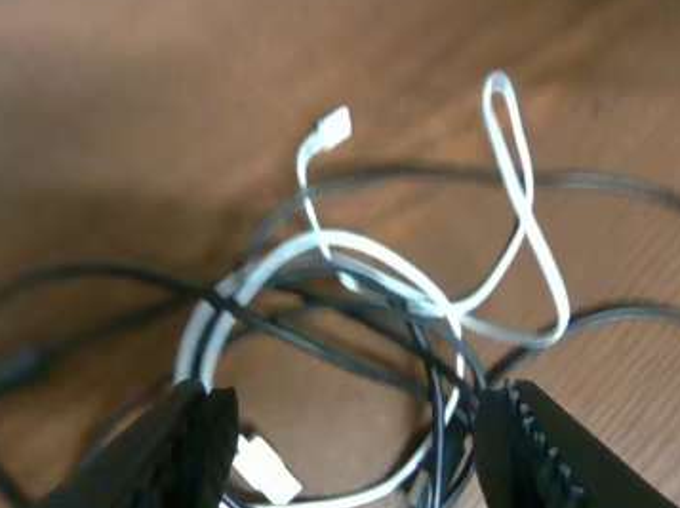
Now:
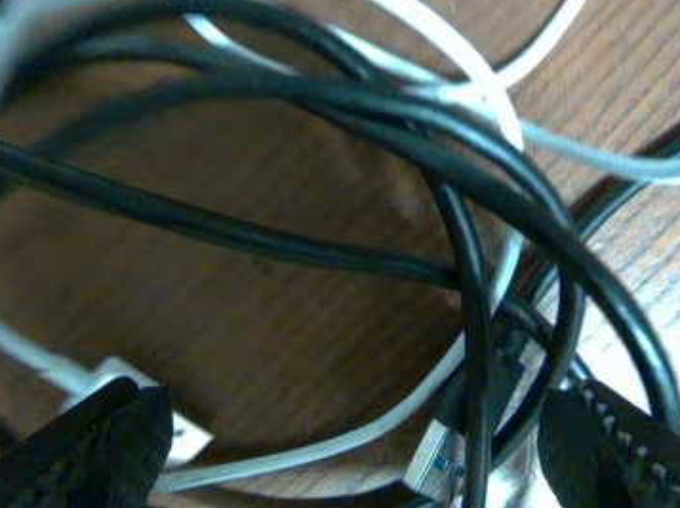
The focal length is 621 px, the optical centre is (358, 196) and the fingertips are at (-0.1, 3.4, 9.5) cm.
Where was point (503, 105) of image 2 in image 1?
[455, 318]
